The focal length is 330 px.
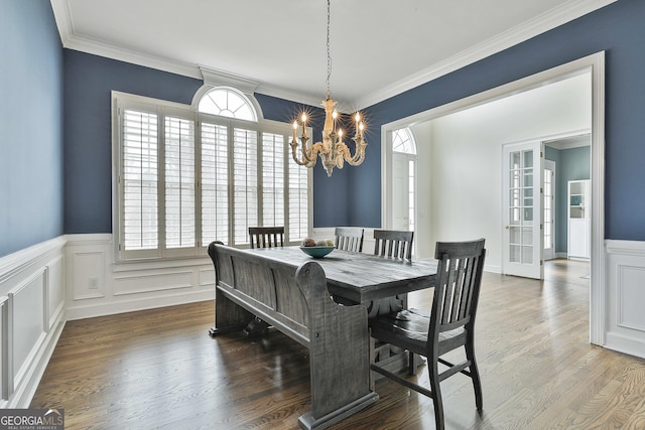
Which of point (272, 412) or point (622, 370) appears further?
point (622, 370)

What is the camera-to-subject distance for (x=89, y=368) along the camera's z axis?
7.95 feet

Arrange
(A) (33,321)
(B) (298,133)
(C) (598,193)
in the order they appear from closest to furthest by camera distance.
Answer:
(A) (33,321) → (C) (598,193) → (B) (298,133)

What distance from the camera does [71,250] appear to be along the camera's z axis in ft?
11.5

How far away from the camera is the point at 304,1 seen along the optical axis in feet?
9.39

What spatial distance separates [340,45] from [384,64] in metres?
0.76

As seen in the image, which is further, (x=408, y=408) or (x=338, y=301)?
(x=338, y=301)

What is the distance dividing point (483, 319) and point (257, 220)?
3056 mm

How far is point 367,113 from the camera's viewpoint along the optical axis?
209 inches

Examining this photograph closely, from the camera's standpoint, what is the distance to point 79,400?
2.00 meters

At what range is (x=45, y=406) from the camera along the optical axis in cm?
194

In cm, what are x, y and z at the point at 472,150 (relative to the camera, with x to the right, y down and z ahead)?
(296, -127, 648)

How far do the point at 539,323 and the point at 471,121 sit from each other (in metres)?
4.38

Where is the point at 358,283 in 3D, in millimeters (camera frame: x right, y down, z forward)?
(199, 381, 1823)

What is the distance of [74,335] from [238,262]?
180 centimetres

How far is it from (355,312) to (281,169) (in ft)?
10.8

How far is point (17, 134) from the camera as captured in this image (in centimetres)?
194

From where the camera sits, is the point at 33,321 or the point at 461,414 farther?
the point at 33,321

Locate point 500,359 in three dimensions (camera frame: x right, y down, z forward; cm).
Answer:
(138, 112, 255)

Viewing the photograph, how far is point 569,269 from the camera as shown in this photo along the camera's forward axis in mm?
6434

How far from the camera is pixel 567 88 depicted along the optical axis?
5305 mm

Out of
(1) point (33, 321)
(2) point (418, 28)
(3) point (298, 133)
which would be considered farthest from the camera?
(3) point (298, 133)

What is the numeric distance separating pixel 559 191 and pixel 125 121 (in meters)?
9.22
